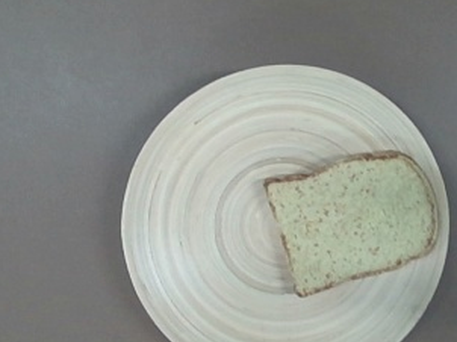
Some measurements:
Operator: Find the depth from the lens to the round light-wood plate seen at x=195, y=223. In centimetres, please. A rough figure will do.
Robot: Looks like 57 centimetres.
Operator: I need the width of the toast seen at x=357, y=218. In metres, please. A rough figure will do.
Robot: Looks like 0.14 metres.
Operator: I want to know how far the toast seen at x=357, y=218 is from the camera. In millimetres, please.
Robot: Approximately 539 millimetres.
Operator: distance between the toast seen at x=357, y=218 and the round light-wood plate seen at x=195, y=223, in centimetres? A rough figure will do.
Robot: Estimated: 15 centimetres.
